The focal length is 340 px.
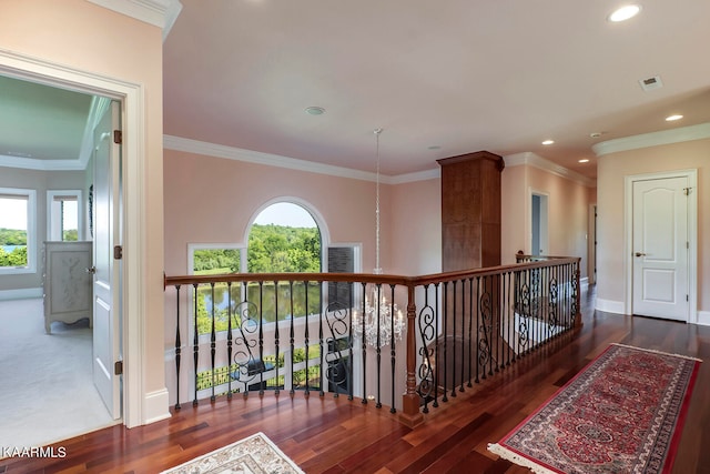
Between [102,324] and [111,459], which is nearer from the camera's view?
[111,459]

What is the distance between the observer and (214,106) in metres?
3.75

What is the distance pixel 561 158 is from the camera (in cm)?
641

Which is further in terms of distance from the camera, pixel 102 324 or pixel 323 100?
pixel 323 100

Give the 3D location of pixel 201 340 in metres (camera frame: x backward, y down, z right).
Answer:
(-5.26, 1.61, -2.40)

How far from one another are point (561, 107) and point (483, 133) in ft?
3.68

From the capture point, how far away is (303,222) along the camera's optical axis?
22.4ft

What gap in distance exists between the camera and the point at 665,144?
16.1ft

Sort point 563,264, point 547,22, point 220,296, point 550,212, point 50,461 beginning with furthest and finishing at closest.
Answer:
point 550,212 → point 220,296 → point 563,264 → point 547,22 → point 50,461

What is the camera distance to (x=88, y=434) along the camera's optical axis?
206cm

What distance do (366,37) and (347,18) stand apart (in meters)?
0.24

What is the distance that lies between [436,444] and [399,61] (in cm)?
284

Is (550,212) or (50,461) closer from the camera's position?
(50,461)

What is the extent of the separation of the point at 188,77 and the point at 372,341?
3889 mm

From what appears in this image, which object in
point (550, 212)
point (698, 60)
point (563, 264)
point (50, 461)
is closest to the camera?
point (50, 461)

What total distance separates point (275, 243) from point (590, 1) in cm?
545

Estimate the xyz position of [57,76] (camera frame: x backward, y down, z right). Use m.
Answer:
(-1.87, -0.89, -1.66)

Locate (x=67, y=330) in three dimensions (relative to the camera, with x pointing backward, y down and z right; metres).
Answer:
(-4.50, 1.24, -3.84)

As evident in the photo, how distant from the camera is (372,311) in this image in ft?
17.6

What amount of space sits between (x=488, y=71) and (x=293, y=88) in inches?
72.0

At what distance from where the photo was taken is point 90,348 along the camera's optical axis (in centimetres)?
376

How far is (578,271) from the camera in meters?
4.94

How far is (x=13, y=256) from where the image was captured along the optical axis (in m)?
6.93
